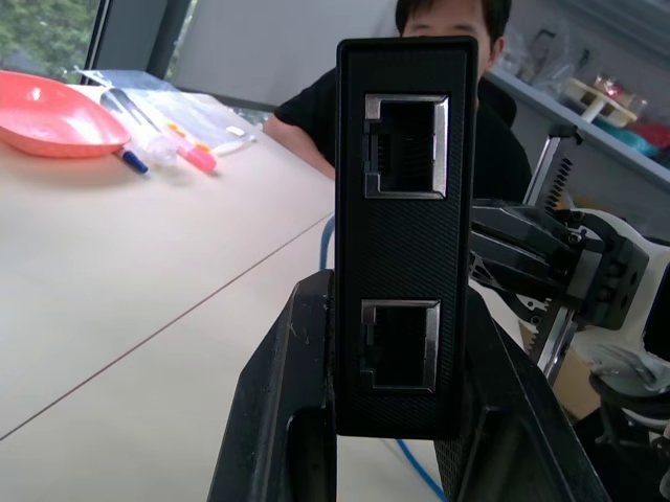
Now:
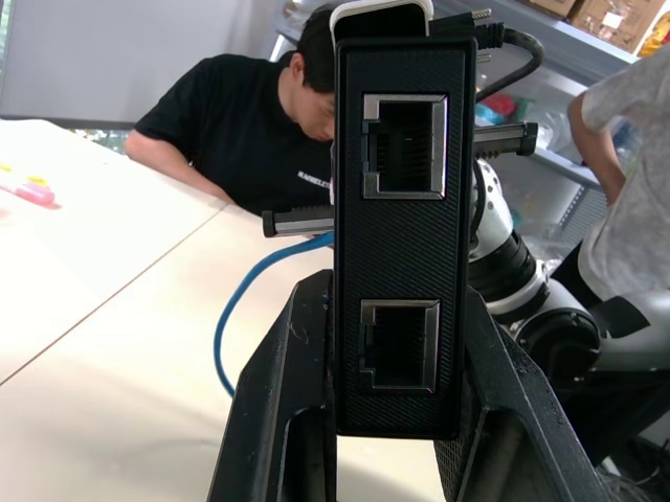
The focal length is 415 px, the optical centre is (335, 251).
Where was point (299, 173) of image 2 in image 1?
hidden
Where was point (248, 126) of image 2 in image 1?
hidden
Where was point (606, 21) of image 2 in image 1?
out of view
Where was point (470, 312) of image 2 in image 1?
on the gripper
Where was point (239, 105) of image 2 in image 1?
hidden
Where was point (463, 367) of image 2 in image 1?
on the gripper
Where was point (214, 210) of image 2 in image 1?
hidden
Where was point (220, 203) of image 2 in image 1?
hidden
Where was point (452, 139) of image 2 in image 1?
on the gripper
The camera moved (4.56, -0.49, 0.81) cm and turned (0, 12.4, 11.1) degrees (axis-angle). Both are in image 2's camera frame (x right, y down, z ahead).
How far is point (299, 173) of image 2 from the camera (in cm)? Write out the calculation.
Match in image 1: hidden, so can't triangulate
Estimated depth ≈ 83.0 cm
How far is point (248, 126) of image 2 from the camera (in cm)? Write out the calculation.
Match in image 1: hidden, so can't triangulate
Estimated depth ≈ 80.3 cm
